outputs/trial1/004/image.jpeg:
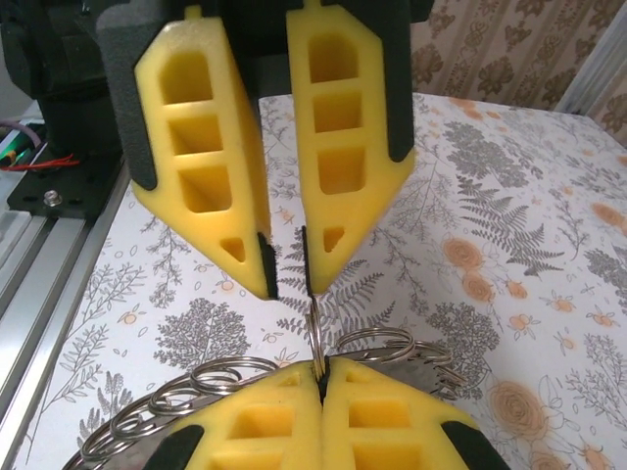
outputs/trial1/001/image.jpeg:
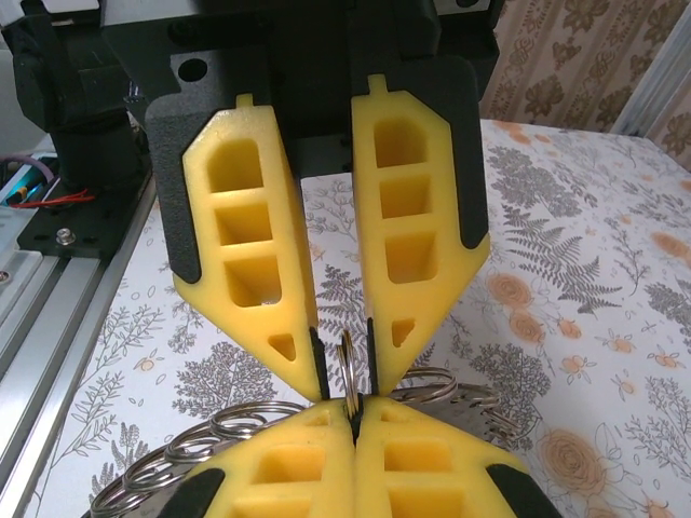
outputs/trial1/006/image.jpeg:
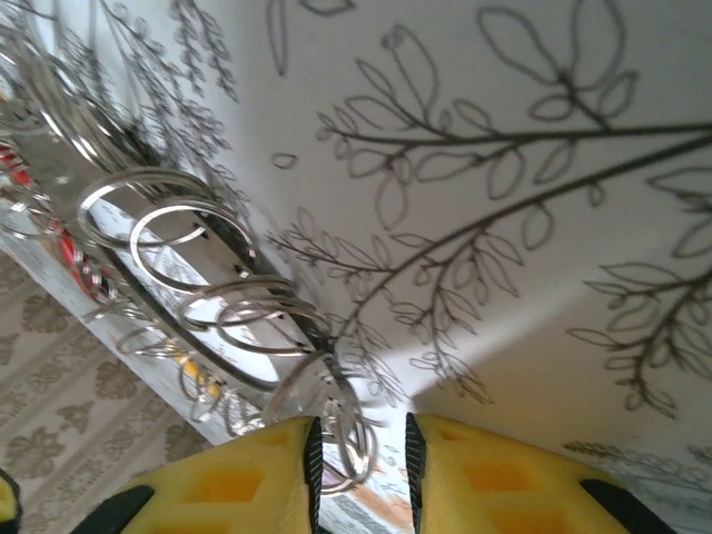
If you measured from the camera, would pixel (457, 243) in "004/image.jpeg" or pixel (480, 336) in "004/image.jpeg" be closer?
pixel (480, 336) in "004/image.jpeg"
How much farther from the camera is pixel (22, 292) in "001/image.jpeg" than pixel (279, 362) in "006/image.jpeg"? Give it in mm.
183
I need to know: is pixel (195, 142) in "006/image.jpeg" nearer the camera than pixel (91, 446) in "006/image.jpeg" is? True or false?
true
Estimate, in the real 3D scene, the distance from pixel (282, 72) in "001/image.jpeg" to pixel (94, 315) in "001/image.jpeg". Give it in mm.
264
